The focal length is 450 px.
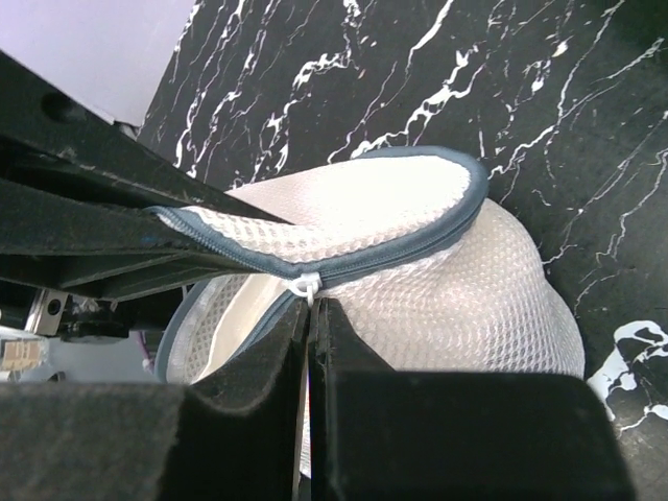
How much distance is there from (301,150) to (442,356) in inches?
10.49

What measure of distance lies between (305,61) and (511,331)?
0.314m

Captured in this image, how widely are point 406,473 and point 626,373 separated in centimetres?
23.4

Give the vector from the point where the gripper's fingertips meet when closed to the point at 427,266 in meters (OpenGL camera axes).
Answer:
(0.041, 0.013, -0.012)

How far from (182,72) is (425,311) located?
498 mm

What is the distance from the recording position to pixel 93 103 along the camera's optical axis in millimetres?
605

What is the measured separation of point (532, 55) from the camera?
0.872ft

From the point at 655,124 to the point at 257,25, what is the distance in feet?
1.207

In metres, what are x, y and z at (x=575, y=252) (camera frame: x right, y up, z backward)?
(0.128, -0.001, -0.238)

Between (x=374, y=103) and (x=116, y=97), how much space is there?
1.419 feet

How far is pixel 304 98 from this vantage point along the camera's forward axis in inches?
15.51

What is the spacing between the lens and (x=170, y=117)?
0.549 metres

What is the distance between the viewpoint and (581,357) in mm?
224

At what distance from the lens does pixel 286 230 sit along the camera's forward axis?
146 mm

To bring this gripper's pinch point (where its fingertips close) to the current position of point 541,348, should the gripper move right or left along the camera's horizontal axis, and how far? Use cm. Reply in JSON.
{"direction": "right", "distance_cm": 9.1}

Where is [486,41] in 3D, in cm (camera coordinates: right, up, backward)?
(9.7, 13.3, -28.6)

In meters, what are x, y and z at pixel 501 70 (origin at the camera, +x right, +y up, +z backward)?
(0.103, 0.111, -0.278)

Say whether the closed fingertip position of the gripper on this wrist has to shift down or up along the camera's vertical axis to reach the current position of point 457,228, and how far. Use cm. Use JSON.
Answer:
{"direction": "up", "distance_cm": 2.6}

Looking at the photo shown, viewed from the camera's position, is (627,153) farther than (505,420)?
Yes

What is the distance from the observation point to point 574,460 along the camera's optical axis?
3.1cm

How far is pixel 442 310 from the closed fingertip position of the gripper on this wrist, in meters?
0.049

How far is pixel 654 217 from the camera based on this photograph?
0.710ft

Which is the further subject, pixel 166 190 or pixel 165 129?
pixel 165 129

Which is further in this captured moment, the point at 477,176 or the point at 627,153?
the point at 627,153

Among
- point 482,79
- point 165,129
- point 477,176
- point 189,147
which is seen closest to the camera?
point 477,176

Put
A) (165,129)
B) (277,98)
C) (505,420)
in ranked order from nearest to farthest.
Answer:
(505,420) → (277,98) → (165,129)

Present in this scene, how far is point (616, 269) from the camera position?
0.225 metres
